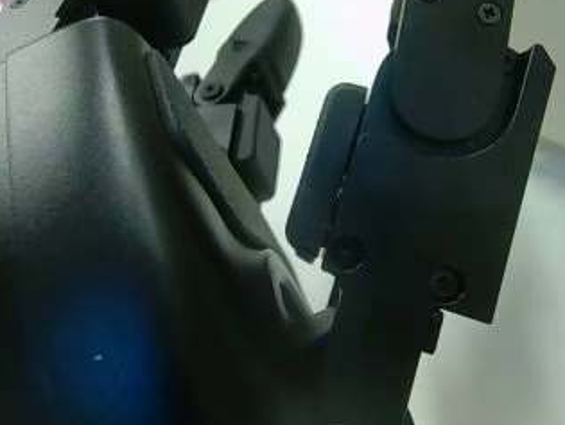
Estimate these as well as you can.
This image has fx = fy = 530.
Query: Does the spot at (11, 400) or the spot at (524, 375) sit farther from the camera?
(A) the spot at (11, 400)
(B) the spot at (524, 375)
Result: B
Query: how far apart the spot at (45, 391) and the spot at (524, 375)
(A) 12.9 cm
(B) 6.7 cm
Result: A
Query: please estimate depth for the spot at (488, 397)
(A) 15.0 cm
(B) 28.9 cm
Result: A
